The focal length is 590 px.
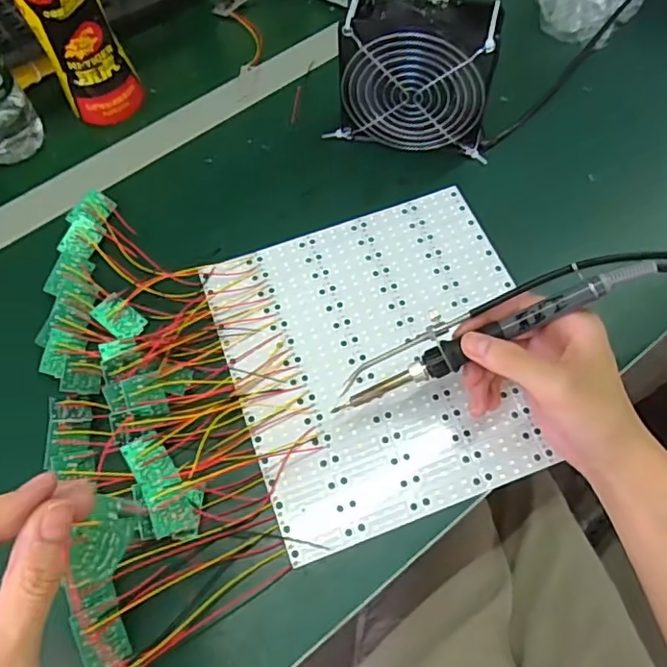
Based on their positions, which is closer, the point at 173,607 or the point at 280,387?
the point at 173,607

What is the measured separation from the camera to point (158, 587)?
1.205 feet

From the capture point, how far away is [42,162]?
0.55 metres

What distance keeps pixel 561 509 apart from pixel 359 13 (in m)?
0.49

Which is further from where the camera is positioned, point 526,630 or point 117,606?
point 526,630

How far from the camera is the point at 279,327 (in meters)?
0.45

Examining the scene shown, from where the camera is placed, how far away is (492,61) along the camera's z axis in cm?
43.4

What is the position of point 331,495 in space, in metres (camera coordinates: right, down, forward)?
(-0.002, 0.108, 0.393)

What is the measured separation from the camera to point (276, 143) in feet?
1.77

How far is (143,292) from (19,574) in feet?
0.89

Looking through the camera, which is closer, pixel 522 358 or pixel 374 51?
pixel 522 358

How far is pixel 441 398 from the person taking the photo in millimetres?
422

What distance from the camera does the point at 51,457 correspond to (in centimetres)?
39.1

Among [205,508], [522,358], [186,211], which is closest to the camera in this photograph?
[522,358]

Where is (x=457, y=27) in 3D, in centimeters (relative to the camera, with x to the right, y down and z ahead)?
(9.0, -22.2, 42.3)

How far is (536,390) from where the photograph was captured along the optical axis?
0.34 m

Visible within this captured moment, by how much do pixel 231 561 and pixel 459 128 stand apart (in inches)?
14.90

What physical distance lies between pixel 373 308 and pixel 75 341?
226mm

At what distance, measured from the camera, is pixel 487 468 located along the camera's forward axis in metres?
0.40

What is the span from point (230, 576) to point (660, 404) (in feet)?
3.73

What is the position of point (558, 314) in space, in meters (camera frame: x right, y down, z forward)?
(0.138, -0.012, 0.360)

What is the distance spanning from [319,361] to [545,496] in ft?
1.02

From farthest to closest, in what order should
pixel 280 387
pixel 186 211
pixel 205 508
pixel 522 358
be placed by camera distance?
pixel 186 211, pixel 280 387, pixel 205 508, pixel 522 358
